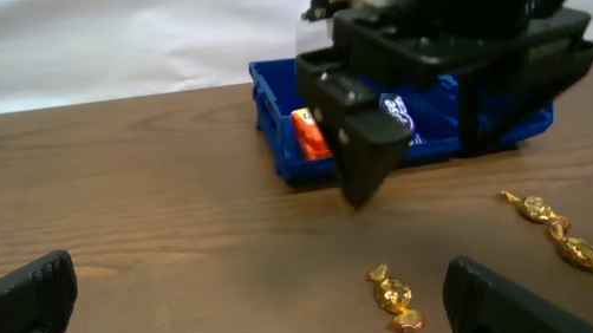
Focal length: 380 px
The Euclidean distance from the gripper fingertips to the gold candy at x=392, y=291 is 21.7 centimetres.
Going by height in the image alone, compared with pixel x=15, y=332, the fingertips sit higher.
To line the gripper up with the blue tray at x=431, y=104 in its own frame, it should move 18.3 centimetres to the right and 8.7 centimetres down.
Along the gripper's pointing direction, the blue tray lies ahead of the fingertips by 34.7 centimetres.
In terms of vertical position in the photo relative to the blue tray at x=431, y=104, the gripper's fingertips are further down.
